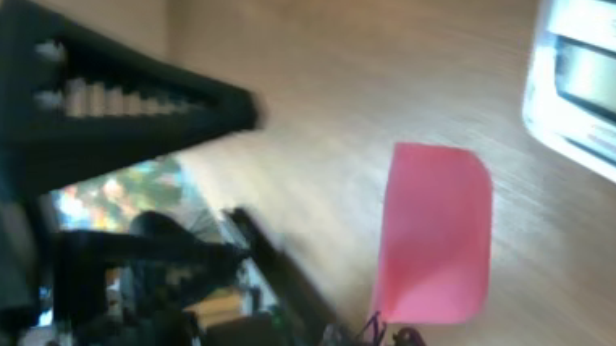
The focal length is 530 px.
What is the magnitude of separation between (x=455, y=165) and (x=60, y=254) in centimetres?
19.0

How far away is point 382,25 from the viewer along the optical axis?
326 mm

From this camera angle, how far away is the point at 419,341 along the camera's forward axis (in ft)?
0.273

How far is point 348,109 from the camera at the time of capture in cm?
37.5

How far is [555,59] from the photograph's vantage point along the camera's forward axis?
190mm

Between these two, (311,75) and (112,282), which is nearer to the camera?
(112,282)

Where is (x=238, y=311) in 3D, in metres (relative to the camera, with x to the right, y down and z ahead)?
(-0.065, 0.134, 0.527)

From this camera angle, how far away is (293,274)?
19.63 inches

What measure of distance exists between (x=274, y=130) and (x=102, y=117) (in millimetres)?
361

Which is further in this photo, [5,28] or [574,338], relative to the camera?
[574,338]

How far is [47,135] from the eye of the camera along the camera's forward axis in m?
0.136

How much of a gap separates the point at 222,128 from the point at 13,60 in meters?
0.057

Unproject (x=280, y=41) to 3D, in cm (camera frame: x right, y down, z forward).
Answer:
(-2.3, -11.7, 47.1)

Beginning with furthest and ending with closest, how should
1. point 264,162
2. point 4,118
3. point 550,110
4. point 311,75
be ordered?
point 264,162
point 311,75
point 550,110
point 4,118

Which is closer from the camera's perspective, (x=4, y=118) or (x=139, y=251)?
(x=4, y=118)

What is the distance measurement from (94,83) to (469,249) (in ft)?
0.429

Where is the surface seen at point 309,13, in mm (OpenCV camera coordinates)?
(2, -126, 416)

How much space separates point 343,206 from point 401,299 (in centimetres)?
29.4

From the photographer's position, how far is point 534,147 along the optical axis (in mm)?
226

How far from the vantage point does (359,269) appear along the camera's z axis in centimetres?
38.4

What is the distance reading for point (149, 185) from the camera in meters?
2.675

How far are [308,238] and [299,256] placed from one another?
2.7 centimetres

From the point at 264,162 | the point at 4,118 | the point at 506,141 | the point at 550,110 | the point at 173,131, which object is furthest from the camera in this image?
the point at 264,162
